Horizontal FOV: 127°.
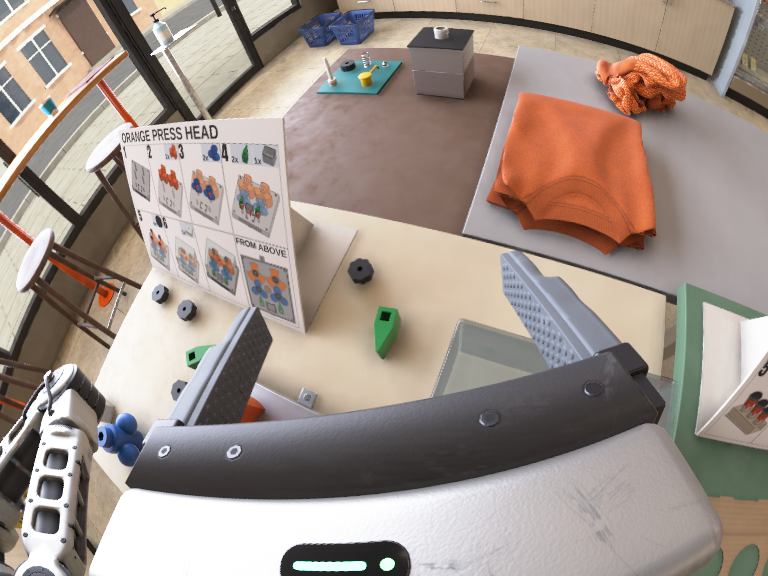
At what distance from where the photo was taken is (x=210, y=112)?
95.77 inches

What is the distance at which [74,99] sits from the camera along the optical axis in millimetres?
1044

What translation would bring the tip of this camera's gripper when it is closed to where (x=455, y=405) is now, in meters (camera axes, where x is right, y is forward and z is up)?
(0.015, -0.092, -0.017)

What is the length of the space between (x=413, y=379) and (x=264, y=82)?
10.133 feet

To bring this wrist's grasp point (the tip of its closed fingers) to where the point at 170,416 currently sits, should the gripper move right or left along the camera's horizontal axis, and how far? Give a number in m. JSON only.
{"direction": "left", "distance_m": 0.068}

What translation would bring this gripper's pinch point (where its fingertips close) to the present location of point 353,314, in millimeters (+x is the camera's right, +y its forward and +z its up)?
(-42, 348, -33)

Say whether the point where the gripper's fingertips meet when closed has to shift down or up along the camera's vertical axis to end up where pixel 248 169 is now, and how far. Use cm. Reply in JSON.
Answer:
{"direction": "up", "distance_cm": 14.7}

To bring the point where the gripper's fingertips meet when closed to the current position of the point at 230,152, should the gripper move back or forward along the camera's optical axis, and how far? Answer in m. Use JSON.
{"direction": "forward", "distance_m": 0.221}

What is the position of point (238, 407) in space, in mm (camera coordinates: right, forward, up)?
(-54, 116, -45)

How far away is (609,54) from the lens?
205.5 centimetres

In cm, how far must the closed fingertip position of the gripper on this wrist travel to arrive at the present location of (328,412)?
33.9

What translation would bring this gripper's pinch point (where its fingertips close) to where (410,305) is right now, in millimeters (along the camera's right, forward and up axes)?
(40, 338, -20)

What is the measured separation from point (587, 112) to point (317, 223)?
22.71 inches

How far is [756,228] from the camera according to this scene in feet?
1.359

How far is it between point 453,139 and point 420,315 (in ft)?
1.444

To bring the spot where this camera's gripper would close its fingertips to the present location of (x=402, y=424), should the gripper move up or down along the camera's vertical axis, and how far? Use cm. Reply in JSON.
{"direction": "down", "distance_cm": 2.0}

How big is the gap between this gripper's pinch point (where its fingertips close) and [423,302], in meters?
0.342

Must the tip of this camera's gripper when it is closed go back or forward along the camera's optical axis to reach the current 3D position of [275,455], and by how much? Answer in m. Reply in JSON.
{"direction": "back", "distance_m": 0.094}

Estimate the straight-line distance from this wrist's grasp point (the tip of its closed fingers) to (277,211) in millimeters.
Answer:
286

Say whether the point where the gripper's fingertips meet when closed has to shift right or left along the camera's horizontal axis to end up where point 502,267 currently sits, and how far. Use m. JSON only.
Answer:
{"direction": "right", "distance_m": 0.052}
